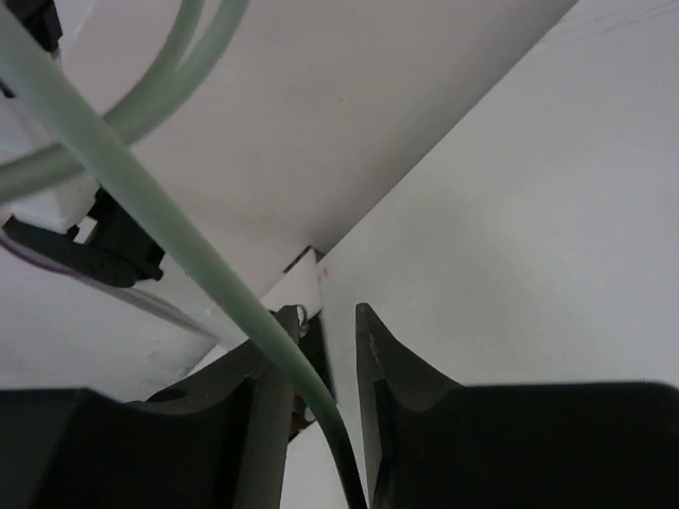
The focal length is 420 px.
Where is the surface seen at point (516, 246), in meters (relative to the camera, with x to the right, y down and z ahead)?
(0.213, -0.014, 0.510)

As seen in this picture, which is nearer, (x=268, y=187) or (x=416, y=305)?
(x=416, y=305)

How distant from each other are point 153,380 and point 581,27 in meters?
1.244

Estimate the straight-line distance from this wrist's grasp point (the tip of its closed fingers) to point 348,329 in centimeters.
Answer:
54.3

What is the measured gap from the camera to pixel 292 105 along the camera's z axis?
75.5cm

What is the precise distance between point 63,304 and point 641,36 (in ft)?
3.876

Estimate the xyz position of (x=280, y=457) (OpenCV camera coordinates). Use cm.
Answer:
(-1.6, 5.2, 10.8)

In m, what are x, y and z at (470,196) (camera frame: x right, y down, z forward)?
(0.191, -0.091, 0.622)

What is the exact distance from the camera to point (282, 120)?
30.22 inches

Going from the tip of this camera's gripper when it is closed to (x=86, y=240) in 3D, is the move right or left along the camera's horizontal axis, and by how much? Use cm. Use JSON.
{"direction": "left", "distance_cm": 25.5}

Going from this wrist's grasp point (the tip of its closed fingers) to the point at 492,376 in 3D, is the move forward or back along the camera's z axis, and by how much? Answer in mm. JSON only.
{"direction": "forward", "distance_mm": 296}

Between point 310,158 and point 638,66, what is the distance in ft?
1.735

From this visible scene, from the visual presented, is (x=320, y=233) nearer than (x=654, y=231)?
No

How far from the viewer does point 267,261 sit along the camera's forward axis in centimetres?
94.4

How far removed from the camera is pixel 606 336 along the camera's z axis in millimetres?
380

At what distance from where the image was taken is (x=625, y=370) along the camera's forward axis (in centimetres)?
35.4

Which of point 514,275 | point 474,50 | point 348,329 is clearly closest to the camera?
point 514,275

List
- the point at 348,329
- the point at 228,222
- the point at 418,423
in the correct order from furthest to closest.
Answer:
the point at 228,222 > the point at 348,329 > the point at 418,423

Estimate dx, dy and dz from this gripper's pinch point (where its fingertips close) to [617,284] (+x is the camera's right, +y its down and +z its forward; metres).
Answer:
(0.268, 0.007, 0.246)

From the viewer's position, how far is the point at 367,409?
0.300ft

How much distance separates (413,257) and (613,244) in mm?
286

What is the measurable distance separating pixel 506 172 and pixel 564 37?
9.95 inches

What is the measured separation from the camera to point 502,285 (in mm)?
497

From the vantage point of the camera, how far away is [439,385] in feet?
0.253

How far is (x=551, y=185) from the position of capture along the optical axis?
1.696ft

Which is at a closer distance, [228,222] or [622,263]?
[622,263]

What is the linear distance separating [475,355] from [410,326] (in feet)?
0.396
